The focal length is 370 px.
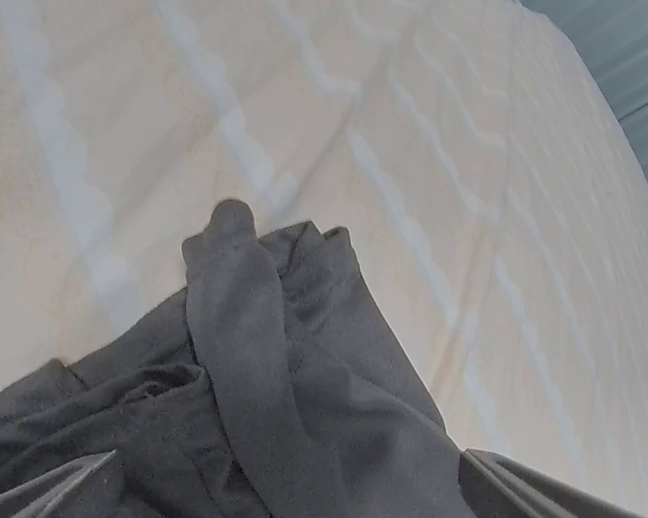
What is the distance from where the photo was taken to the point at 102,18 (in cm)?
13.6

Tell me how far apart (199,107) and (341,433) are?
0.144 metres

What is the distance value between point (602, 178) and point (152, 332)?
2.149 ft

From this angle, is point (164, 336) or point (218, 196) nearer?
point (164, 336)

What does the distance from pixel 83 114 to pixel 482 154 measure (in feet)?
0.866

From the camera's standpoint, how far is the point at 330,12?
23.4 cm

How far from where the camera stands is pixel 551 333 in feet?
0.833

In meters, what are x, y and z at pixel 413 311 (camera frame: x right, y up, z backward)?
(0.044, -0.026, -0.179)

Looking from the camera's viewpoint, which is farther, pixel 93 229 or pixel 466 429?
pixel 466 429

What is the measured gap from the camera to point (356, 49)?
234mm

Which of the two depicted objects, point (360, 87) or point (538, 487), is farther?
point (360, 87)

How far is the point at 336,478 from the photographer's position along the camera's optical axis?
111mm

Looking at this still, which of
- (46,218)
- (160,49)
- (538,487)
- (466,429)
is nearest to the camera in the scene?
(538,487)

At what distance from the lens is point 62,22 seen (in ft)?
0.406

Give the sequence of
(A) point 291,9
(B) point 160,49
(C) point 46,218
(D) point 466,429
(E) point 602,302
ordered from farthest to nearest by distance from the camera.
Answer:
(E) point 602,302, (A) point 291,9, (D) point 466,429, (B) point 160,49, (C) point 46,218

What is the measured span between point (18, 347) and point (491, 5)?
0.688 m

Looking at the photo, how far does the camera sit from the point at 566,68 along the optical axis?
0.680 m

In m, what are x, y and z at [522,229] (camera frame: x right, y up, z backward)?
(0.156, 0.024, -0.273)

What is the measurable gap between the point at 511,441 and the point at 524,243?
5.75 inches

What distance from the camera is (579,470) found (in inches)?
9.28

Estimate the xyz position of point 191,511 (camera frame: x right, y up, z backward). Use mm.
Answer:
(-38, -75, -90)

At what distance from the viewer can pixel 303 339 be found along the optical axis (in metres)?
0.116

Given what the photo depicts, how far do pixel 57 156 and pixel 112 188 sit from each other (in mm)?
24
